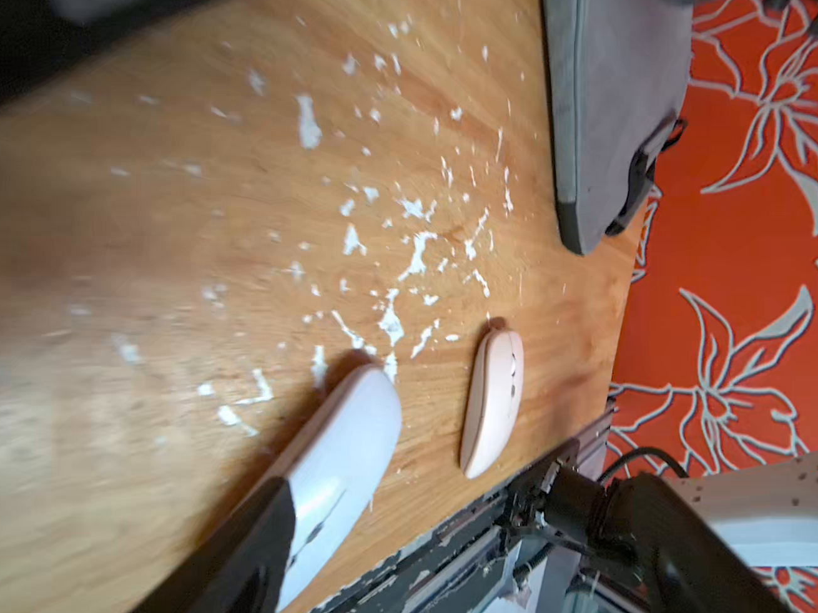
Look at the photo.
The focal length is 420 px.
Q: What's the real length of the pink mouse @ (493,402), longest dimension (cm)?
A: 11.1
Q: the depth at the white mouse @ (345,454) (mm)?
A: 193
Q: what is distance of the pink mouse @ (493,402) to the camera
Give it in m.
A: 0.310
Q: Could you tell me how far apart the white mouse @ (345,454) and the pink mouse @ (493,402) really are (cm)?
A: 14.2
